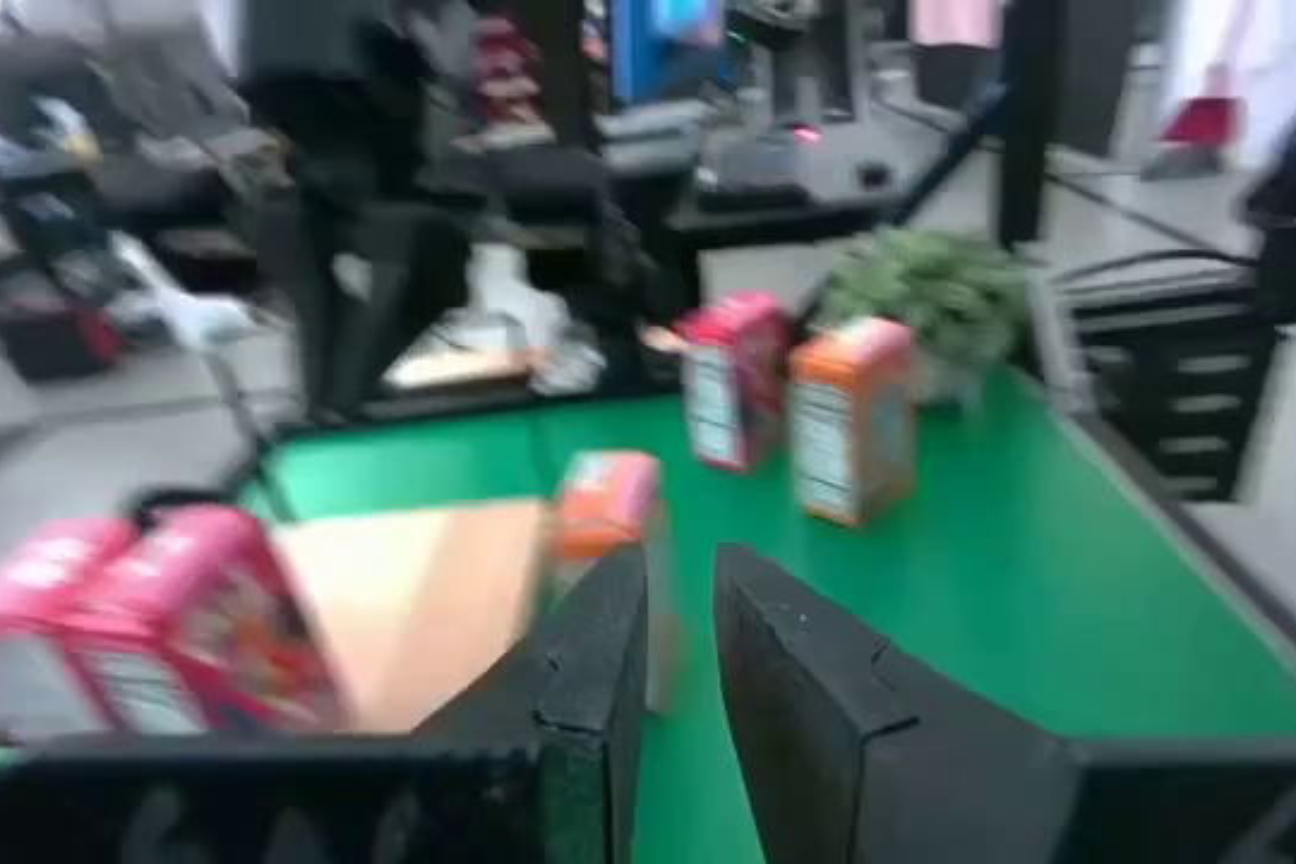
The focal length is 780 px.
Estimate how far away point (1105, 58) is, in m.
3.928
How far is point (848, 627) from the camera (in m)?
0.078
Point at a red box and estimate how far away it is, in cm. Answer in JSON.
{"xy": [738, 327], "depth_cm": 56.9}
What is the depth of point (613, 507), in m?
0.376
